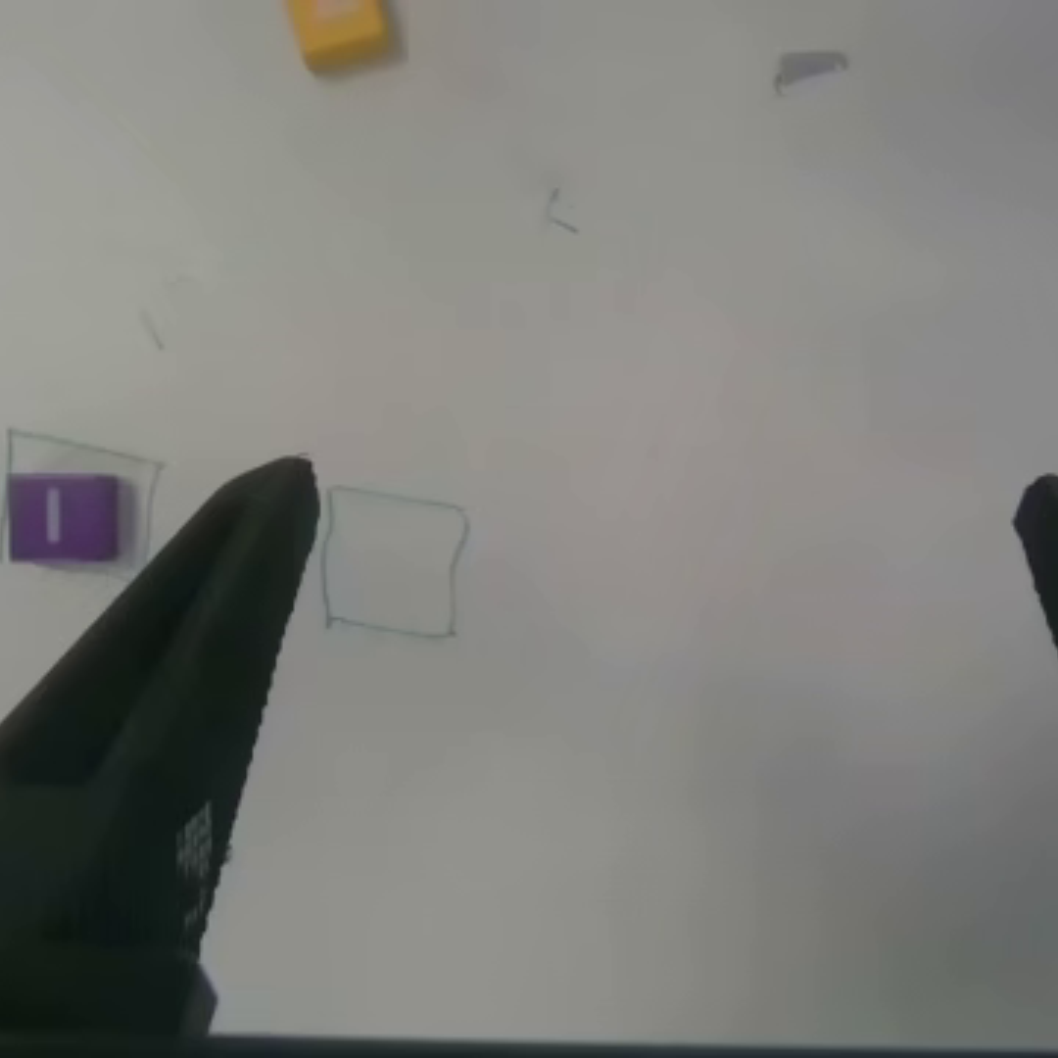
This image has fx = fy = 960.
How wide does the block @ (60,504) measure? Tell me briefly. Answer: Looks like 1.3in.
